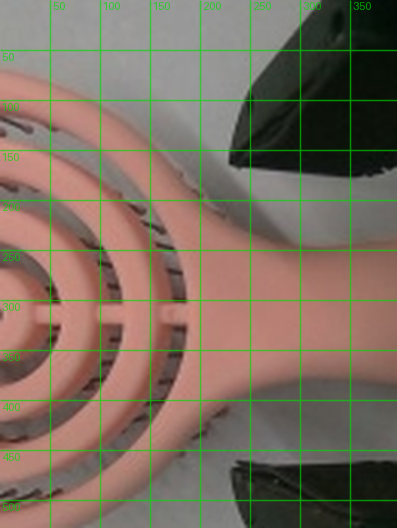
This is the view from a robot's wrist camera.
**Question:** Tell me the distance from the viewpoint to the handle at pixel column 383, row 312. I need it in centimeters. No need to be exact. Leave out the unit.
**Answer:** 9

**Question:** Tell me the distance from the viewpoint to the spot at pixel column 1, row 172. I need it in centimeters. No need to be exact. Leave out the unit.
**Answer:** 11

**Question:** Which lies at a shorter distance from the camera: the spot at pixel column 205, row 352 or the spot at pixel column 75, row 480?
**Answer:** spot at pixel column 205, row 352

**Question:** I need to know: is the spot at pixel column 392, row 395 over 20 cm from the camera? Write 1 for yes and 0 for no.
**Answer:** 0

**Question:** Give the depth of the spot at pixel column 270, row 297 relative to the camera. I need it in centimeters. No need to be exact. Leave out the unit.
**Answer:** 10

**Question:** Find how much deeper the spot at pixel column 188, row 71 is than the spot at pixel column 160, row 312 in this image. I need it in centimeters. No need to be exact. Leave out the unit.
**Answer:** 4

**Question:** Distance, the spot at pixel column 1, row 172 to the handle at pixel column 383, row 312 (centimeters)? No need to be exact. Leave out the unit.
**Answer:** 6

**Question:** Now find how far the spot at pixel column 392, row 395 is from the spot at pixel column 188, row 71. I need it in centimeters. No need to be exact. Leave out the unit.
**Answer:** 7

